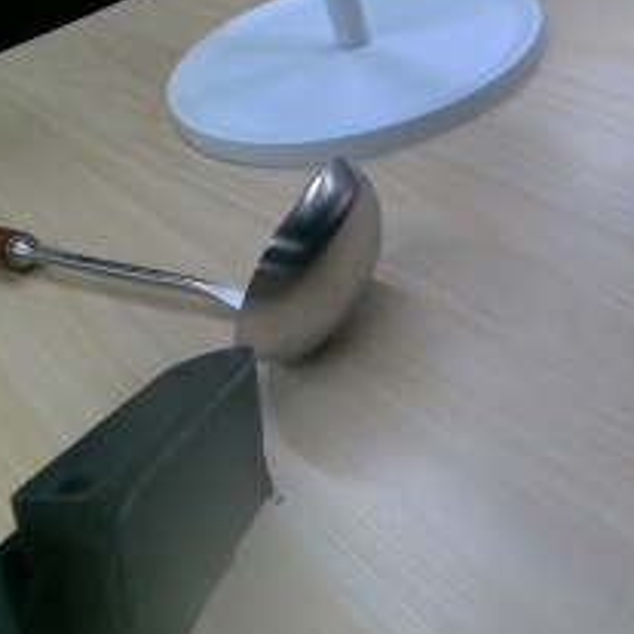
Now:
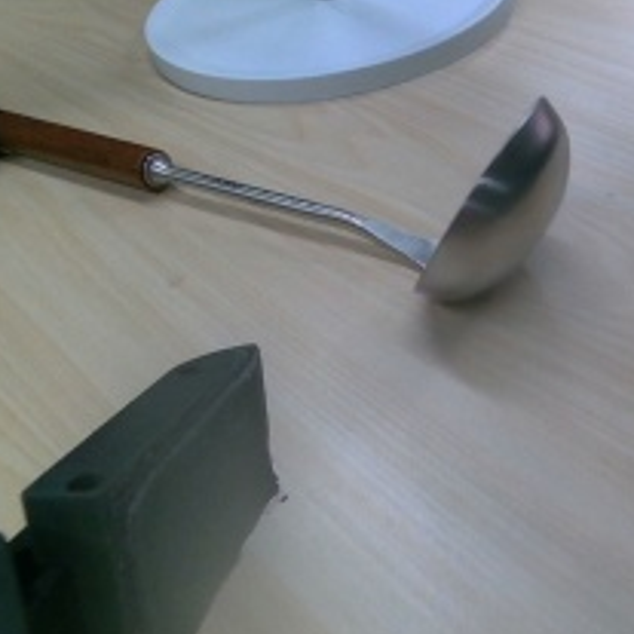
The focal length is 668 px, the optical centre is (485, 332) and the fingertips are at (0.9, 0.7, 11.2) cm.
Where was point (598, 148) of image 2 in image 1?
out of view
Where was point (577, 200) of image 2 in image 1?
[612, 276]
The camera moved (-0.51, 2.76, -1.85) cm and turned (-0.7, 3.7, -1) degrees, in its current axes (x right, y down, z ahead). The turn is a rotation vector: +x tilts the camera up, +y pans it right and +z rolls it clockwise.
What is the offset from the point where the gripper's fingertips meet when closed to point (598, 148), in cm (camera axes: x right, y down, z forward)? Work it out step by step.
Match in image 1: out of view, so can't triangulate
Estimated depth: about 27.1 cm
Right of the camera = (x - centre x) * depth / focal length = (598 - 485) * 27.1 / 668 = 4.6 cm
Down from the camera = (y - centre y) * depth / focal length = (148 - 332) * 27.1 / 668 = -7.5 cm
Offset = (right, down, depth) - fingertips = (4.6, -7.5, 27.1) - (0.9, 0.7, 11.2) = (3.7, -8.2, 15.9) cm
Would closing now pinch that exact spot? no
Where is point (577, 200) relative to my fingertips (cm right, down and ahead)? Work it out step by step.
Match in image 1: (612, 276)
Lens distortion: small
Without the rotation = (612, 276) rotated by (0.7, -3.7, 1) degrees = (569, 270)
Shift in y = 270 - 200 = 70 px
Pixels from centre = 270 - 332 = -62 px
Depth = (focal length * move down - pixels from centre * move ahead) / shift = (668 * 2.76 - (-62) * (-1.85)) / 70 = (1843.68 - 114.7) / 70 = 1728.98 / 70 = 24.7 cm
Right of the camera = (x - centre x) * depth / focal length = (577 - 485) * 24.7 / 668 = 3.4 cm
Down from the camera = (y - centre y) * depth / focal length = (200 - 332) * 24.7 / 668 = -4.9 cm
Offset = (right, down, depth) - fingertips = (3.4, -4.9, 24.7) - (0.9, 0.7, 11.2) = (2.5, -5.6, 13.5) cm
Would closing now pinch that exact spot? no
